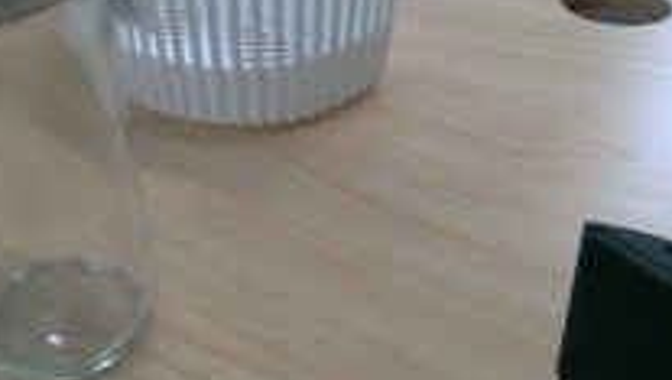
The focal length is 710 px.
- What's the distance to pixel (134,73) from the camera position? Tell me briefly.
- Maybe 287 mm.
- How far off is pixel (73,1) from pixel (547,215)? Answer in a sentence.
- I'd say 179 mm.
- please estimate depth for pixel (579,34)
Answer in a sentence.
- It's roughly 362 mm from the lens.
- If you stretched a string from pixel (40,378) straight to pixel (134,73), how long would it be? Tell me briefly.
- About 144 mm apart.
